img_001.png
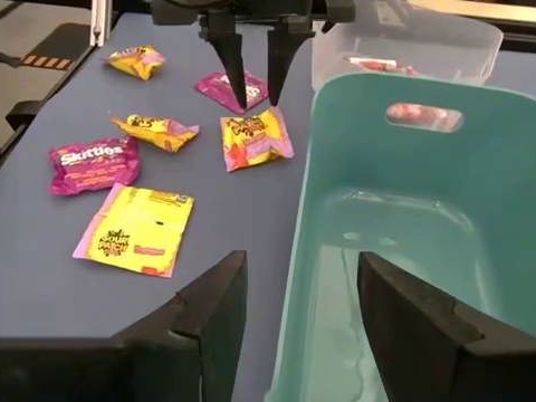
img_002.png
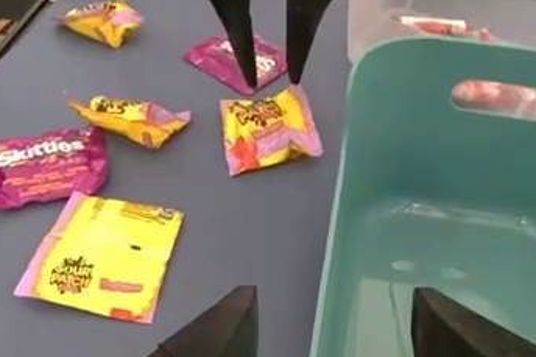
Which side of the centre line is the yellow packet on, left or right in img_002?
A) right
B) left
B)

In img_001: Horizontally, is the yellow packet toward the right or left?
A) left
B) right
A)

